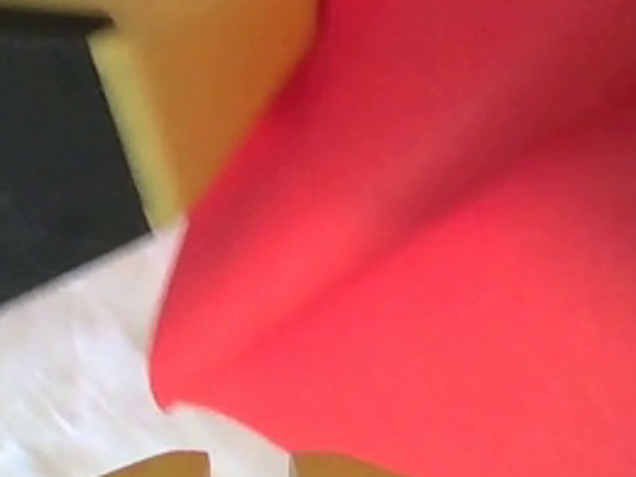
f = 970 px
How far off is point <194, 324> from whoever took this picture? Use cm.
15.4
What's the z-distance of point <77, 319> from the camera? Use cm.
20.3
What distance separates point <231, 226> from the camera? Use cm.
14.7
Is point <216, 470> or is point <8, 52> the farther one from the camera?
point <216, 470>
